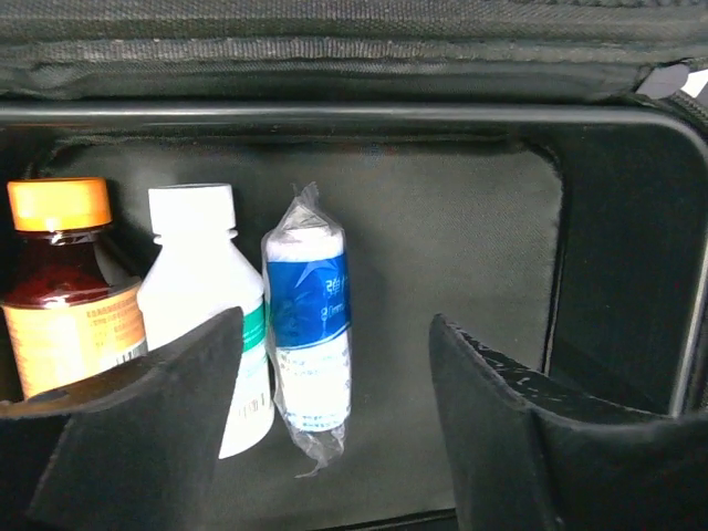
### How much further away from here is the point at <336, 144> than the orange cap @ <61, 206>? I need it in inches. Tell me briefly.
The extra depth of the point at <336, 144> over the orange cap @ <61, 206> is 1.6in.

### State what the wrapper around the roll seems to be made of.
It seems to be made of thin, clear plastic.

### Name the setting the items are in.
Inside a black case

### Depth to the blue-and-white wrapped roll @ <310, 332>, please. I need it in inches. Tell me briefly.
In camera coordinates, the blue-and-white wrapped roll @ <310, 332> has a depth of 6.5in.

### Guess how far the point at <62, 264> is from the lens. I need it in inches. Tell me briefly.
The estimated depth of the point at <62, 264> from the camera is 5.6in.

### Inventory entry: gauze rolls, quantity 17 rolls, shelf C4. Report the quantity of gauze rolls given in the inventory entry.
The entry lists 17 rolls of gauze.

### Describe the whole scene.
Two capped bottles and a wrapped roll with a printed label stand out against a dark interior, grouped towards the left. The right side of the space is mostly empty. Two dark gripper fingers reach in from the bottom of the view.

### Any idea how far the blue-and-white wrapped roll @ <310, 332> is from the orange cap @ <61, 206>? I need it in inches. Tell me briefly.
The straight-line distance between the blue-and-white wrapped roll @ <310, 332> and the orange cap @ <61, 206> is 3.7in.

